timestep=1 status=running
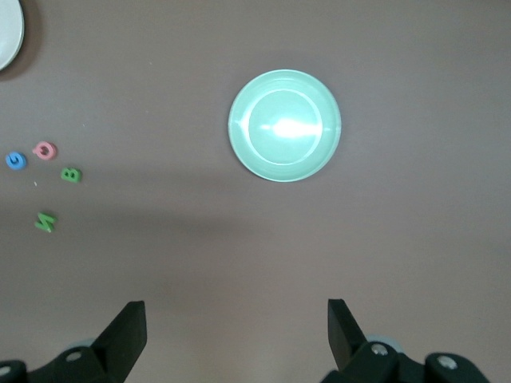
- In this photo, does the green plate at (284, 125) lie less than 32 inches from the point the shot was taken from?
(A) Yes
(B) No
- (A) Yes
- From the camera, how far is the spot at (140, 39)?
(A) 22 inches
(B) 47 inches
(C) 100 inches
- (A) 22 inches
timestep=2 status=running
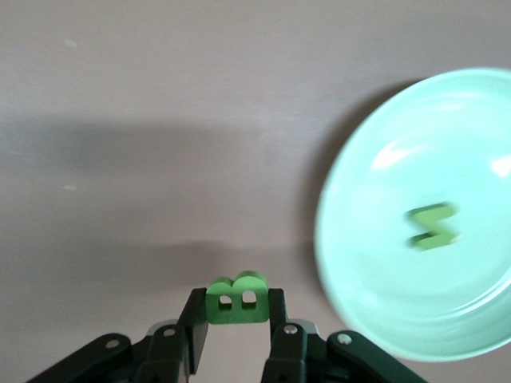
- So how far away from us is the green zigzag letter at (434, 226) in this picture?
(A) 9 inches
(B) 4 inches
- (A) 9 inches
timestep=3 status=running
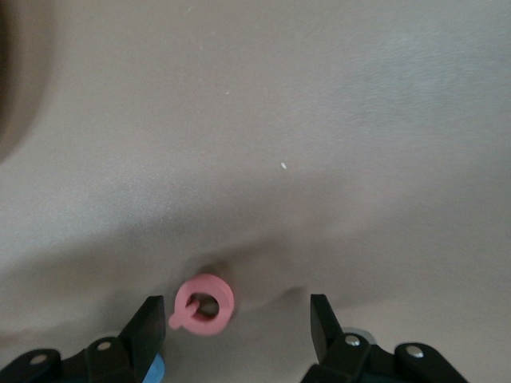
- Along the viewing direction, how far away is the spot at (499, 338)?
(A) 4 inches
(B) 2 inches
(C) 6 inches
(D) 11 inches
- (C) 6 inches
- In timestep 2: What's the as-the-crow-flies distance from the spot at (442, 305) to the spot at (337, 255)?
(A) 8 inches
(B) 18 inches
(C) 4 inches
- (C) 4 inches
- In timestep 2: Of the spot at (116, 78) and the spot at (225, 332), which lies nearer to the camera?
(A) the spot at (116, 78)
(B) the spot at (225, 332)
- (A) the spot at (116, 78)
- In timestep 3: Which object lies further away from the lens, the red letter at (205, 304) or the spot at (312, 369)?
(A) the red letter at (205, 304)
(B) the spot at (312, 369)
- (A) the red letter at (205, 304)
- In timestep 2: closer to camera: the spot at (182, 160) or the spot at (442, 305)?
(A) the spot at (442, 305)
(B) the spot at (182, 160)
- (B) the spot at (182, 160)
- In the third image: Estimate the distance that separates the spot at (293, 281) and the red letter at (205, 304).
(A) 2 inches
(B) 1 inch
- (A) 2 inches
